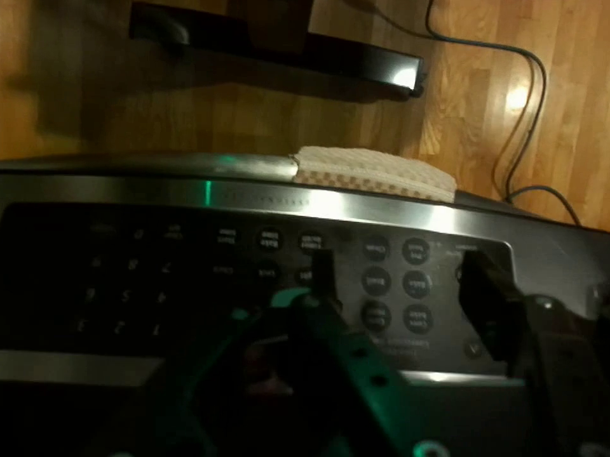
Query: Please tell me the depth of the point at [494, 101] as seen from the camera.
Result: About 114.9 centimeters
Query: How much is the distance from the point at [352, 242] to the point at [245, 171]?
Result: About 17.8 centimeters
Query: What's the straight distance from the point at [428, 76] over to the point at [17, 80]?
Result: About 96.1 centimeters
